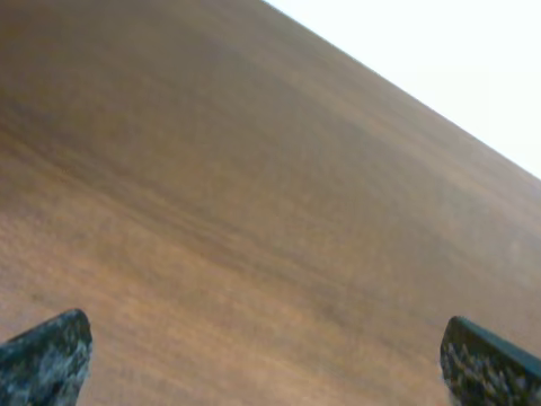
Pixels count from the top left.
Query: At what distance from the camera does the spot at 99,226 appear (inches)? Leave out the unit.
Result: 11.5
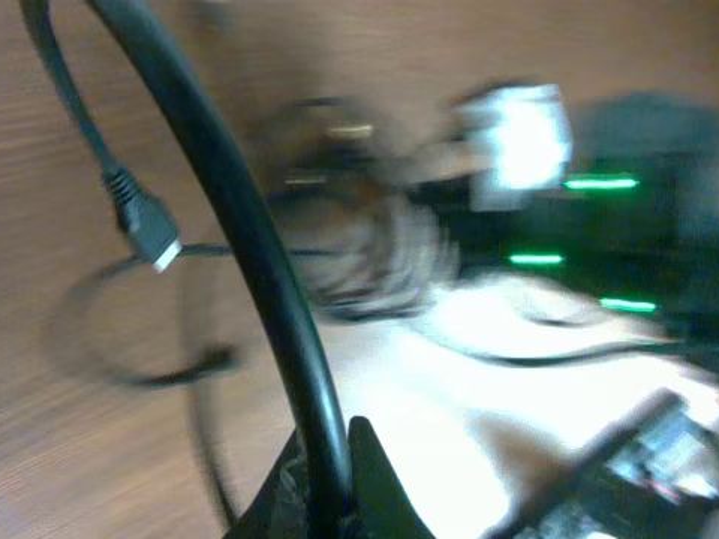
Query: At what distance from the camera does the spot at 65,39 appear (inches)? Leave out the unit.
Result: 12.2
